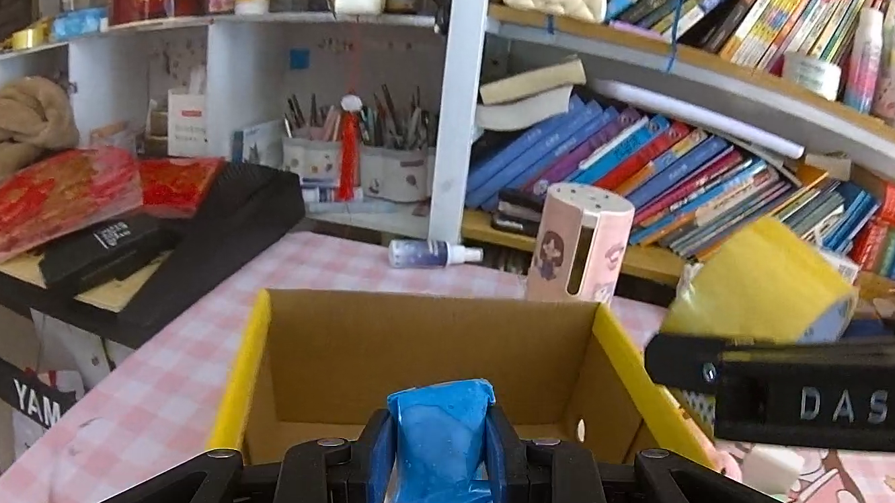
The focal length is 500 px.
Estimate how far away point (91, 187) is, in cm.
60.6
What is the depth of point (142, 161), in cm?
69.0
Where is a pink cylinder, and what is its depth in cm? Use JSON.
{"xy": [579, 245], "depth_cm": 41.1}
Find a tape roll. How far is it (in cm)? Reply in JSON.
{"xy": [757, 279], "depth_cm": 13.9}
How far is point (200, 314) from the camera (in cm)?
48.0
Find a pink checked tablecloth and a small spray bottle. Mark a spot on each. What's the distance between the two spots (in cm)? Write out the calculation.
Pink checked tablecloth: pixel (158, 373), depth ≈ 39.1 cm
Small spray bottle: pixel (434, 253), depth ≈ 61.9 cm
Gap across the image ≈ 27.1 cm
Depth gap = 61.9 − 39.1 = 22.8 cm
Straight-line distance = √(gap across the image² + depth gap²) = √(27.1² + 22.8²) = 35.4 cm
